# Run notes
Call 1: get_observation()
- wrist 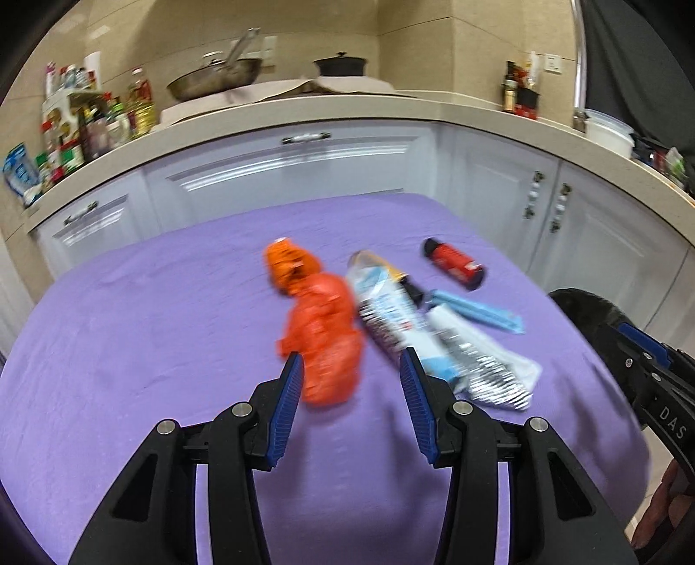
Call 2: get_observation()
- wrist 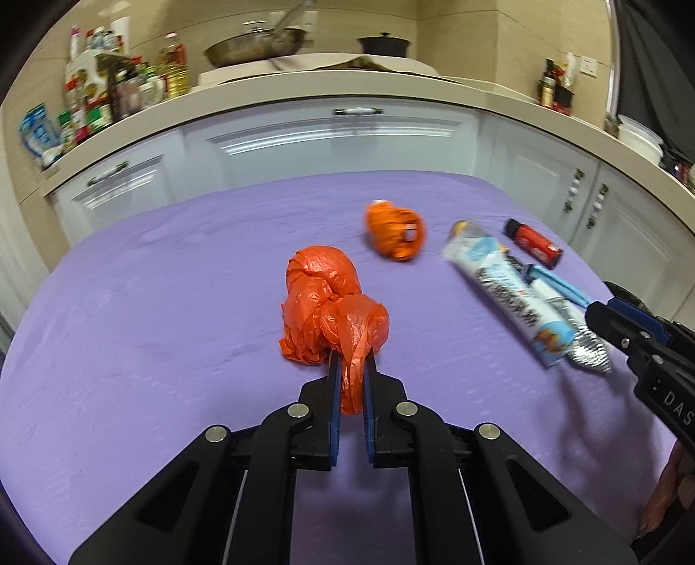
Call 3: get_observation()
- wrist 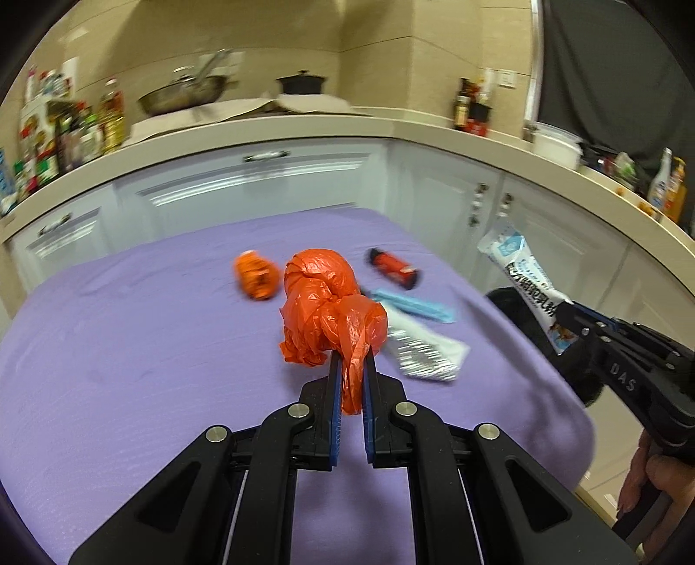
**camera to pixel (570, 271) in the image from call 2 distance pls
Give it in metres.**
0.216

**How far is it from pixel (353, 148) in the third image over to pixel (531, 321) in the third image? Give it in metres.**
0.660

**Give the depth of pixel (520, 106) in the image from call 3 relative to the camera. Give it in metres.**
0.751

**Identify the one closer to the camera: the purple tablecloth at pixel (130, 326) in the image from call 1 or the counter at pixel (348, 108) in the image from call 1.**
purple tablecloth

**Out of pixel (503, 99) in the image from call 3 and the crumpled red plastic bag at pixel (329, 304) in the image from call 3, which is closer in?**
crumpled red plastic bag at pixel (329, 304) in the image from call 3

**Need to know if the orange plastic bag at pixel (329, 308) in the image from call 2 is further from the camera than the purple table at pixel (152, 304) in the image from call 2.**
Nope.

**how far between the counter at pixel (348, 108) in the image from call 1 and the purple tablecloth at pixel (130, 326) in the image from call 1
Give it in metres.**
0.617

